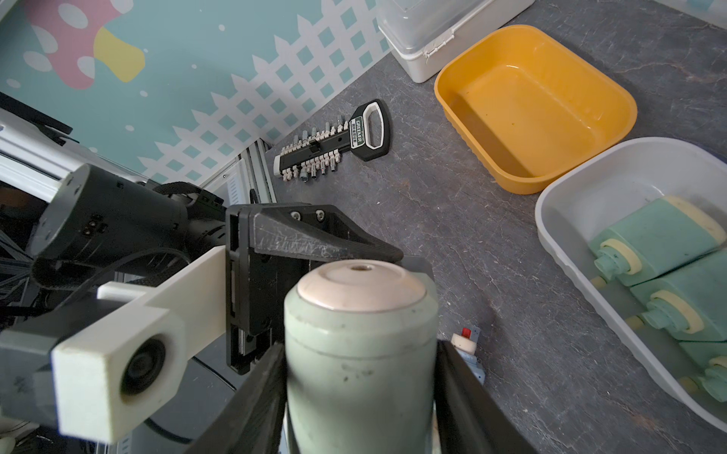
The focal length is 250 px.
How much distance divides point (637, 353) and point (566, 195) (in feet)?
0.57

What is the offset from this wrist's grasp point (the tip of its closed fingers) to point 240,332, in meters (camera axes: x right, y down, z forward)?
(-0.071, 0.013, 0.058)

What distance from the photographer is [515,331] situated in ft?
1.06

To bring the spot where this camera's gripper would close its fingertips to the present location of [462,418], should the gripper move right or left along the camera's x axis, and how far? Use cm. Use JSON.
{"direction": "right", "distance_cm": 2.8}

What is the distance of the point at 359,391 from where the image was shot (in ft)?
0.24

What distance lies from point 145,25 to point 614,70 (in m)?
0.76

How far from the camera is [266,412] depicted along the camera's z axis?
0.245 feet

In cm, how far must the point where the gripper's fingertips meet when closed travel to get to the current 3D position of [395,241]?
34.0

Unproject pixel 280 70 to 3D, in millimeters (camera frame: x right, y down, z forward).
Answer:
(-177, -316, 575)

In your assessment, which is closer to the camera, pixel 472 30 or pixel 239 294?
pixel 239 294

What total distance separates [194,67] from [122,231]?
48.9 centimetres

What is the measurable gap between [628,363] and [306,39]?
27.82 inches

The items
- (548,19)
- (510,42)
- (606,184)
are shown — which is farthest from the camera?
(548,19)

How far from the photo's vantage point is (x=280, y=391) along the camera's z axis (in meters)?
0.08

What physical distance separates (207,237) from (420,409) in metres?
0.19

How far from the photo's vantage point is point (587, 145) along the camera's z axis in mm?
355

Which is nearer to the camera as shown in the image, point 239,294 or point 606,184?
point 239,294

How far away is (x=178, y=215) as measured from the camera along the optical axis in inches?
7.38

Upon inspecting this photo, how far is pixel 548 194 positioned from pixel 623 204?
0.337 feet

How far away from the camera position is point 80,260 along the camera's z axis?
15.3cm

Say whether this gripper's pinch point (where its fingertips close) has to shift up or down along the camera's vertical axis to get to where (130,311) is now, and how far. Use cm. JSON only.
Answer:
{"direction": "up", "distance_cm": 1.8}

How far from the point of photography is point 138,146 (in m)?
0.58

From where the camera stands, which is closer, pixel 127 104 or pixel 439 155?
pixel 439 155

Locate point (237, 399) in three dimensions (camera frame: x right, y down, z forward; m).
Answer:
(-0.032, 0.044, 0.067)

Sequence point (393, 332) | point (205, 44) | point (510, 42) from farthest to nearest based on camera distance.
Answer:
point (205, 44)
point (510, 42)
point (393, 332)

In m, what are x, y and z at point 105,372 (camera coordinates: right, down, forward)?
(-0.078, 0.044, 0.079)

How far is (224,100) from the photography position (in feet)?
1.89
